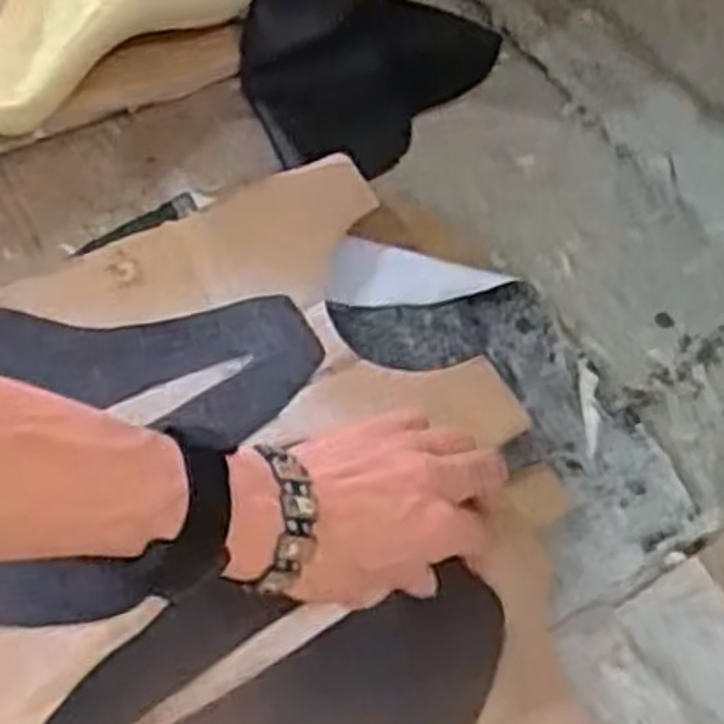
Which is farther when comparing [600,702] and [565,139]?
[565,139]

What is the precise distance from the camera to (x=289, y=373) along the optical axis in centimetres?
61.0

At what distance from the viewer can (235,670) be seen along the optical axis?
52.7 centimetres

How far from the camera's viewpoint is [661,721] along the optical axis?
0.53 meters

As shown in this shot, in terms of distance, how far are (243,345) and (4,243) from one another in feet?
0.56

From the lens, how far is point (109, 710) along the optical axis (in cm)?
51.5

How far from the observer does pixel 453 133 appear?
739mm

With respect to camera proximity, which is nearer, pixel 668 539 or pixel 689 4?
pixel 668 539

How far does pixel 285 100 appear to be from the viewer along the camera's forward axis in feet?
2.48

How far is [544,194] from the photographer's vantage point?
2.347 ft

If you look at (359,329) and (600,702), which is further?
(359,329)

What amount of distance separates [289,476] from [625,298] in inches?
12.69

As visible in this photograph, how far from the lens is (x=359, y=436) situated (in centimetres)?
49.3

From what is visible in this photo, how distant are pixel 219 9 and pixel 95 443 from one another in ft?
1.50

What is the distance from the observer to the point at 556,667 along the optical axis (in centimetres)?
53.5

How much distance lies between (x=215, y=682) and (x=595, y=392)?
286mm

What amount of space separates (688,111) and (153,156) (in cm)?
37.2

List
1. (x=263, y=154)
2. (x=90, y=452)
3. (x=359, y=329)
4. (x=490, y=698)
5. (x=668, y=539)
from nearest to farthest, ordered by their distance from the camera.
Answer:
(x=90, y=452) < (x=490, y=698) < (x=668, y=539) < (x=359, y=329) < (x=263, y=154)

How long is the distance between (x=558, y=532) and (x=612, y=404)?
100 millimetres

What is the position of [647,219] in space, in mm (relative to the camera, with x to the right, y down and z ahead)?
(203, -101, 715)

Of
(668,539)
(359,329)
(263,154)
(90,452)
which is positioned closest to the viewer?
(90,452)

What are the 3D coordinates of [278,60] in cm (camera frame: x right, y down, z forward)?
(-6.1, -22.3, 74.4)

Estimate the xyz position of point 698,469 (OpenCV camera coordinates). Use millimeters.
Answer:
(202, 64, 609)
